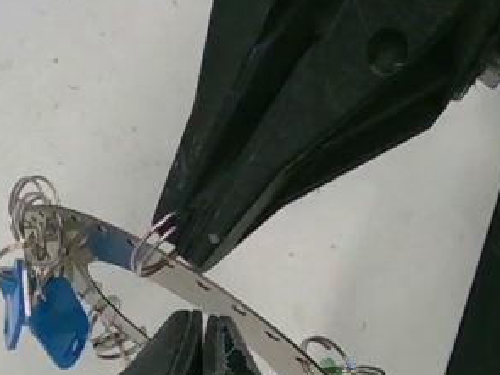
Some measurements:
(1) Not the length, the width: how wide is the blue tag near (56, 318) in cm? Tell me briefly.
Solution: To grasp the blue tag near (56, 318), the gripper must open about 1.9 cm.
(2) From where this photo was taken, how far away is the blue tag near (56, 318) in cm? Tell me briefly.
Solution: Relative to the camera, the blue tag near (56, 318) sits at a depth of 23.7 cm.
